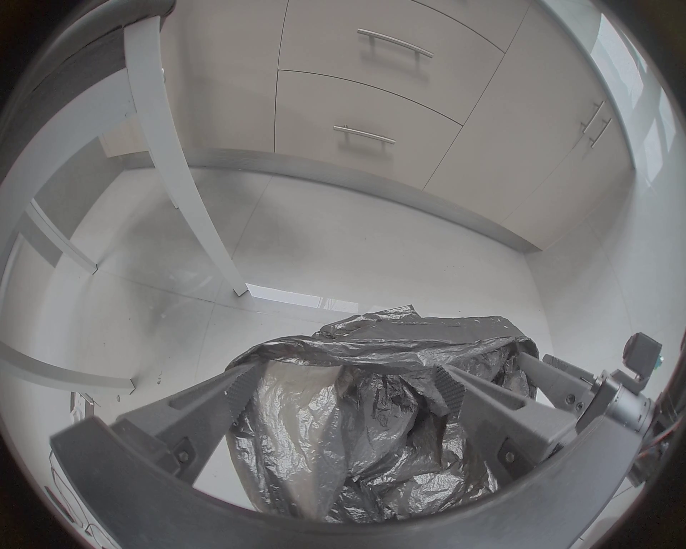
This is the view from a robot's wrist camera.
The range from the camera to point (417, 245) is 55.2 centimeters.
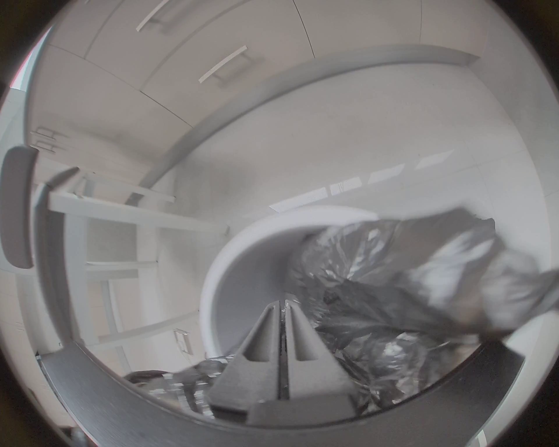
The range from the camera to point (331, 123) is 35.6 centimeters.
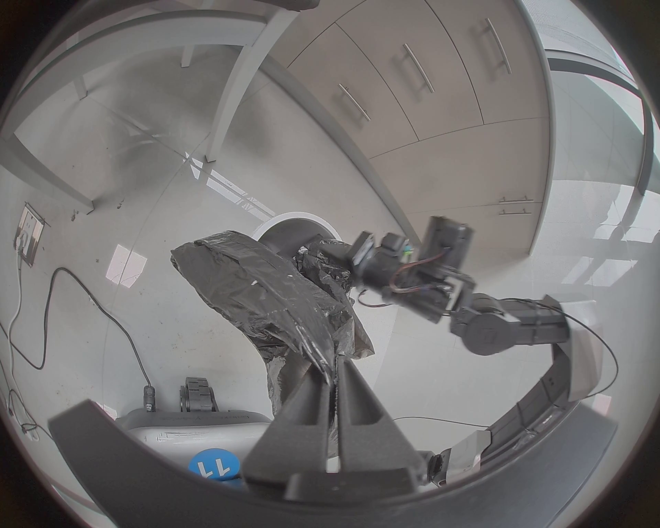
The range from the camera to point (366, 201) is 84.0 centimeters.
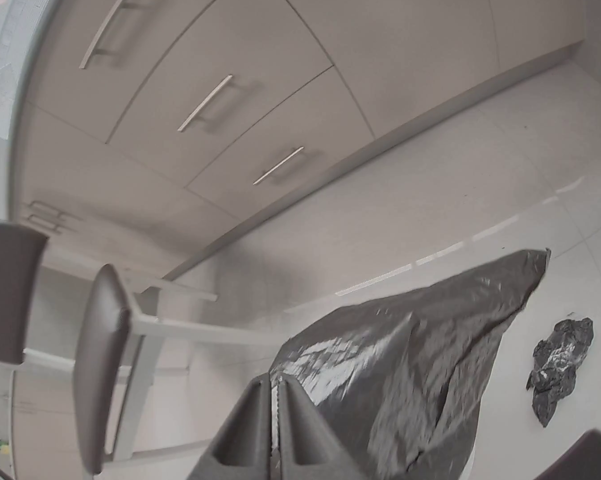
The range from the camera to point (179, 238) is 72.0 centimeters.
